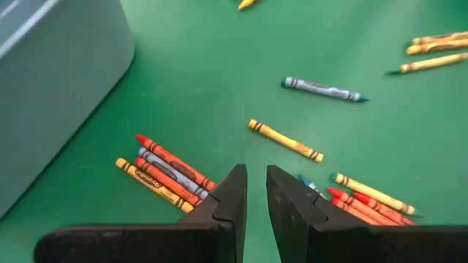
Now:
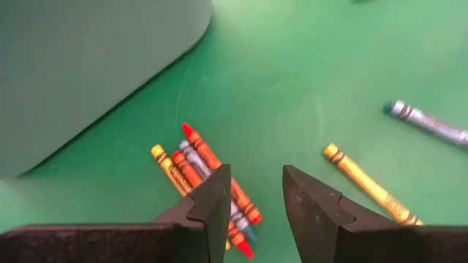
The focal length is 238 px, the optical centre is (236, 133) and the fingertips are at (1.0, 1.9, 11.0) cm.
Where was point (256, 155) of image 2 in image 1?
[200, 142]
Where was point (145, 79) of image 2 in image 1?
[93, 108]
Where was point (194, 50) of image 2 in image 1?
[128, 74]
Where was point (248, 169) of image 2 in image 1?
[198, 154]
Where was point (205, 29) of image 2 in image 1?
[133, 56]
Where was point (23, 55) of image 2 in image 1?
out of view
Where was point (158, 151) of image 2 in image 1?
[122, 162]
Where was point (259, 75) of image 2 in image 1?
[186, 82]
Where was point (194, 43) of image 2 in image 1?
[127, 69]
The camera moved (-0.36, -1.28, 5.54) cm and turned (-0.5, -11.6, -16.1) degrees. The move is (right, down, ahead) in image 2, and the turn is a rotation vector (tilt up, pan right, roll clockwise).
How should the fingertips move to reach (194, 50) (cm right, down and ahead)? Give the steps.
Match in image 1: (128, 74)
Lens distortion: small
Without the rotation = (128, 74) rotated by (0.5, 11.6, 16.1) degrees = (200, 56)
Shift in x = 200 − 194 = 6 px, too small to triangulate
Depth ≈ 20.5 cm
Right of the camera = (x − centre x) × depth ÷ focal length = (194 − 236) × 20.5 ÷ 238 = -3.6 cm
Down from the camera = (y − centre y) × depth ÷ focal length = (50 − 133) × 20.5 ÷ 238 = -7.1 cm
From the fingertips = (right, down, depth) − fingertips = (-3.6, -7.1, 20.5) − (1.0, 1.9, 11.0) = (-4.6, -9.0, 9.5) cm
Would closing now pinch that exact spot? no
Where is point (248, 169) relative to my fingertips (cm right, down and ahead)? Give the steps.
Match in image 1: (198, 154)
Lens distortion: small
Without the rotation = (198, 154) rotated by (0.5, 11.6, 16.1) degrees = (242, 147)
Shift in y = 147 − 169 = -22 px
Pixels from centre = 147 − 133 = 14 px
Depth = (focal length × move down − pixels from centre × move ahead) ÷ shift = (238 × (-1.28) − 14 × 5.54) ÷ (-22) = (-304.64 − 77.56) ÷ (-22) = -382.2 ÷ (-22) = 17.4 cm
Right of the camera = (x − centre x) × depth ÷ focal length = (248 − 236) × 17.4 ÷ 238 = 0.9 cm
Down from the camera = (y − centre y) × depth ÷ focal length = (169 − 133) × 17.4 ÷ 238 = 2.6 cm
From the fingertips = (right, down, depth) − fingertips = (0.9, 2.6, 17.4) − (1.0, 1.9, 11.0) = (-0.1, 0.7, 6.4) cm
Would closing now pinch that exact spot? no
